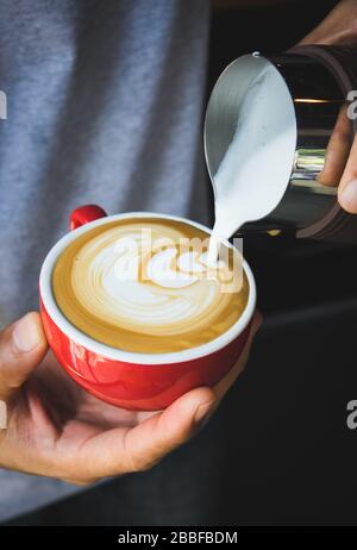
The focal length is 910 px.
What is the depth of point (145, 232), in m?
0.507
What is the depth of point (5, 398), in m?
0.504
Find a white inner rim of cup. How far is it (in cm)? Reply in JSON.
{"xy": [123, 352], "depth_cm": 42.9}
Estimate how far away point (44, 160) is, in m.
0.545
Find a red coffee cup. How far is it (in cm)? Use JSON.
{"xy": [125, 364], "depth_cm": 42.8}
